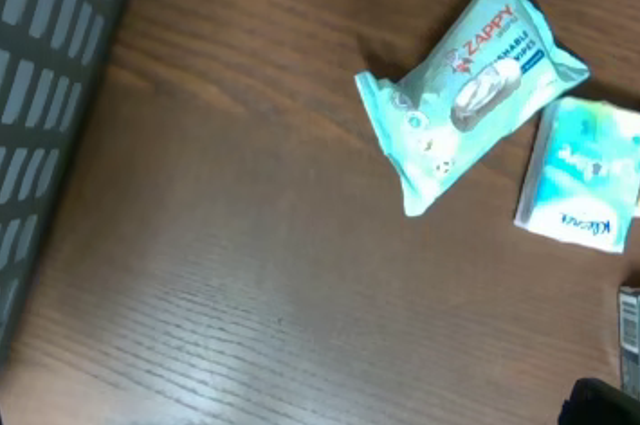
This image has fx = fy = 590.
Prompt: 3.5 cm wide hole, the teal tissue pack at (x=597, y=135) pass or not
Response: no

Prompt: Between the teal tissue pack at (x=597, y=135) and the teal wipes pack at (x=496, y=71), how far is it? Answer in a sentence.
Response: The direct distance between the teal wipes pack at (x=496, y=71) and the teal tissue pack at (x=597, y=135) works out to 6.4 cm.

